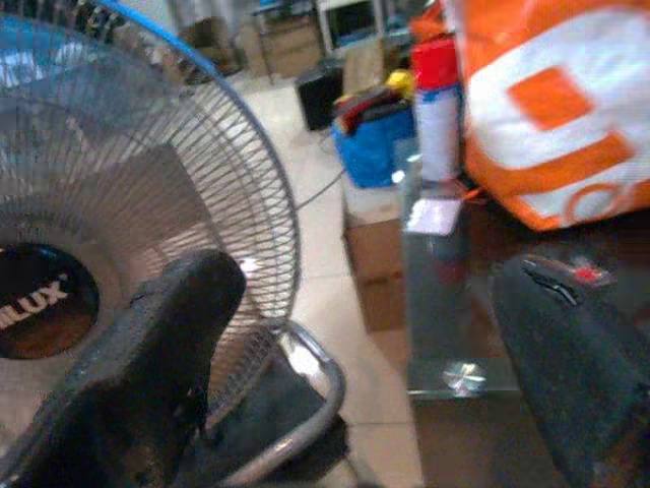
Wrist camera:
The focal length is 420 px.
distance between the spot at (147, 236) and the red-capped can at pixel (436, 113) - 0.38 meters
camera-to-red-capped can at pixel (436, 113) distance - 0.52 meters
Distance (the spot at (510, 344), the spot at (628, 425)) - 0.03 meters
viewer distance to the spot at (510, 344) - 0.09 meters
